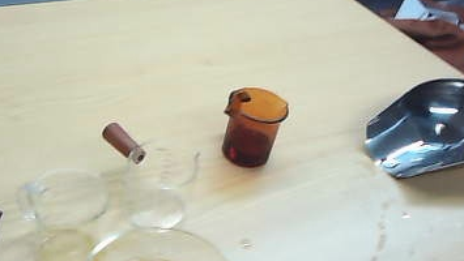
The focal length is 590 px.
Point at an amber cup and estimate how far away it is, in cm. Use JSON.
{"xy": [254, 128], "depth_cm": 56.2}
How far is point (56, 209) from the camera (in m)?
0.51
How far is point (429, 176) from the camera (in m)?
0.64
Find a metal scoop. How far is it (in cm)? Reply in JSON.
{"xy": [443, 125], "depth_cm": 68.5}
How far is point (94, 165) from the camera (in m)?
0.56
